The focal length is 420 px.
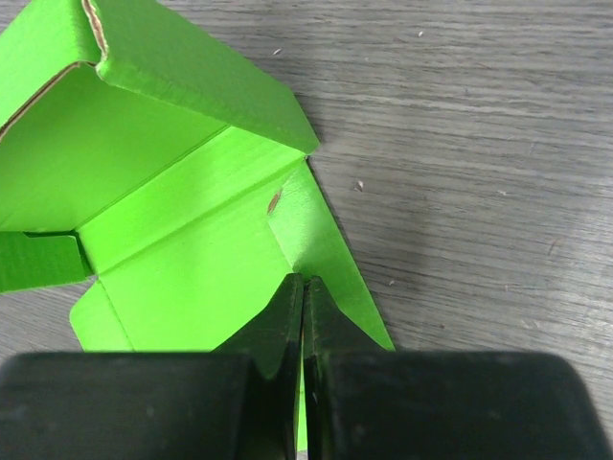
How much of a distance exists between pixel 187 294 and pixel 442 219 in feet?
0.345

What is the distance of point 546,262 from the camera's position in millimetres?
124

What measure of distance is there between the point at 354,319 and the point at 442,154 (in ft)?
0.209

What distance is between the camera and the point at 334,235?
0.145m

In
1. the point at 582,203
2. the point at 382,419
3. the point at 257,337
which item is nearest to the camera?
the point at 382,419

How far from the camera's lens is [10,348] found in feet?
0.742

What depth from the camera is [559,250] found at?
12.3cm

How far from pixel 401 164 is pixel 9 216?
0.134 metres

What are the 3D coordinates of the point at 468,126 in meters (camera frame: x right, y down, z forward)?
(0.050, -0.031, 0.126)

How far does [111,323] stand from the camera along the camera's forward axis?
0.623 feet

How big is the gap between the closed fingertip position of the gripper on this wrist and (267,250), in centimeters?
1.8

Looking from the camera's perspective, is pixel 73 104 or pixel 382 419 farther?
pixel 73 104

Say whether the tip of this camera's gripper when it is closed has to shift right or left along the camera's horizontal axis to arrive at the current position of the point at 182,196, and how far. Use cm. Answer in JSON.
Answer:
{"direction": "left", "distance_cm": 4.7}

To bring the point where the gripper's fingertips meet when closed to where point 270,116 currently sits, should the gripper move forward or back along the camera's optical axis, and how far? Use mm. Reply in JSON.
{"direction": "back", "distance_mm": 35}

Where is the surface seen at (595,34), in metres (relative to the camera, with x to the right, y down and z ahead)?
(0.078, -0.053, 0.111)

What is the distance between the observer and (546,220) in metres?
0.123

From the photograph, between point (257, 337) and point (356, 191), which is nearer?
point (257, 337)

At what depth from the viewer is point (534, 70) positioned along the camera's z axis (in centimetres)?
11.7

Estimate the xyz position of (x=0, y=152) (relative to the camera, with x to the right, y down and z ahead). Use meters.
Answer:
(-0.078, -0.020, 0.105)

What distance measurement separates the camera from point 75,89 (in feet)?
0.310

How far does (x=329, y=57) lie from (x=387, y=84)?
22 mm

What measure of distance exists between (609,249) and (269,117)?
0.104m

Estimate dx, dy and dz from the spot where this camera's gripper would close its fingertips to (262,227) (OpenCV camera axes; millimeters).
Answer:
(-14, -21, 4)

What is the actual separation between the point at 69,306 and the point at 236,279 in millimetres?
100

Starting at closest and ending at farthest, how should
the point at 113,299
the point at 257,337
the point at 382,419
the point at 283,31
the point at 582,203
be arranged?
the point at 382,419
the point at 257,337
the point at 582,203
the point at 283,31
the point at 113,299

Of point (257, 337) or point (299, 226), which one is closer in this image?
point (257, 337)

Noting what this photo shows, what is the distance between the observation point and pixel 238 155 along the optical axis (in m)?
0.150
